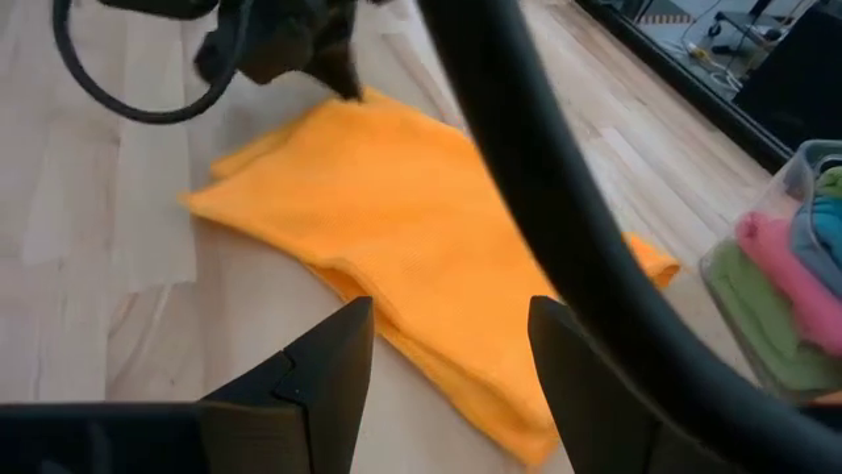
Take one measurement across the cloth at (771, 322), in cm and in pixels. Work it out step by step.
Physical size ~ 3.8 cm
Opposite edges: (747, 344), (791, 305)
Apparent size = sqrt((791 - 747)**2 + (344 - 305)**2) = 59 px
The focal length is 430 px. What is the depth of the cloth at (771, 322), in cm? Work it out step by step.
Depth = focal length * physical size / apparent size = 430 * 3.8 / 59 = 27.7 cm
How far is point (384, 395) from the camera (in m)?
0.23
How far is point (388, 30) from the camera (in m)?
0.48
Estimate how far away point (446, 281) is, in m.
0.28
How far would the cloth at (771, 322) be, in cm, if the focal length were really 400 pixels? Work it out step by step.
Depth = focal length * physical size / apparent size = 400 * 3.8 / 59 = 25.8 cm
